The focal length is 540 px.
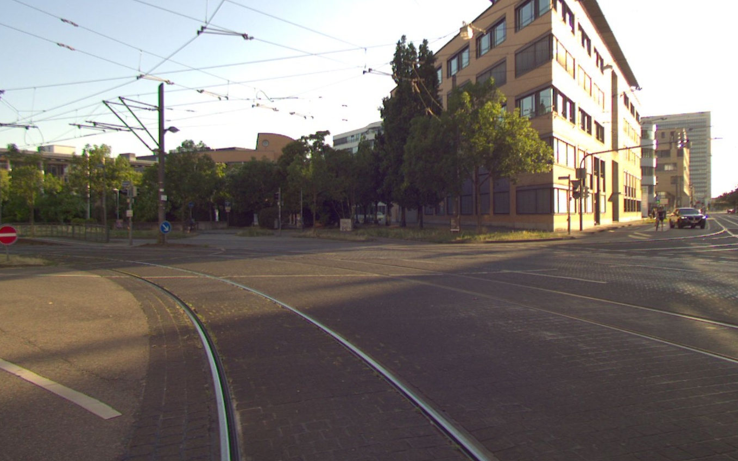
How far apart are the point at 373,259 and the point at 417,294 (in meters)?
7.18

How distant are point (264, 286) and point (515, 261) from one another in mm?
7312

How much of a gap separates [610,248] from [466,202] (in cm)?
3256

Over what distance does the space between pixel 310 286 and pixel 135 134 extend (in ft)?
70.1

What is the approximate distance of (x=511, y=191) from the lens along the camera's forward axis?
4299 cm

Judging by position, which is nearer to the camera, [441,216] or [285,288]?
[285,288]

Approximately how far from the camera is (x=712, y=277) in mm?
10852

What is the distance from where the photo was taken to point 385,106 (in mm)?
47228

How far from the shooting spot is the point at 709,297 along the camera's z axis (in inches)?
336

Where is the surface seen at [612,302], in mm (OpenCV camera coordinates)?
(3849, 1095, 8410)

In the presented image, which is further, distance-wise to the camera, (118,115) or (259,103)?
(118,115)

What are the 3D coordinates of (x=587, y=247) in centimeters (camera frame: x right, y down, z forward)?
(818, 63, 1993)

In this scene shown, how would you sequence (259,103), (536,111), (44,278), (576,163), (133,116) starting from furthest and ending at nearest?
(576,163), (536,111), (133,116), (259,103), (44,278)

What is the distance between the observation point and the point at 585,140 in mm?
47321

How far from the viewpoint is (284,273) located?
1304 centimetres

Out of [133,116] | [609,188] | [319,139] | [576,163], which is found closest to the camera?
[133,116]

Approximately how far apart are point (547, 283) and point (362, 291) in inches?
146

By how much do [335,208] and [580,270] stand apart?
42079 mm

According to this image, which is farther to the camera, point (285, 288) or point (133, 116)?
point (133, 116)

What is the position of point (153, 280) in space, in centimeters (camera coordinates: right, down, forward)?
(-470, 107, 1215)

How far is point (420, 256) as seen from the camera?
17434mm

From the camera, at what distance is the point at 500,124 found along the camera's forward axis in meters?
32.2

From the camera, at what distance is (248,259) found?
1757cm
